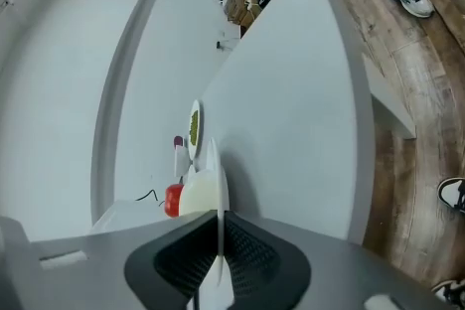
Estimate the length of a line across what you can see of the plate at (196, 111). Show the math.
Real size ≈ 14.3 cm
Edges: (193, 159), (196, 100)
Size in pixels = √((196 - 193)² + (159 - 100)²) = 59 px
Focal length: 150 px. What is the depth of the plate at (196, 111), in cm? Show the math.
Distance from the camera = focal length · real size / size in pixels = 150 · 14.3 / 59 = 36.4 cm
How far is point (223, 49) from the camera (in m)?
1.660
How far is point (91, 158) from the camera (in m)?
0.985
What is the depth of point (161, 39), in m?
1.417
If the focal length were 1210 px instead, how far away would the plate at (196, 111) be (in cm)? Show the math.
Distance from the camera = focal length · real size / size in pixels = 1210 · 14.3 / 59 = 293.3 cm
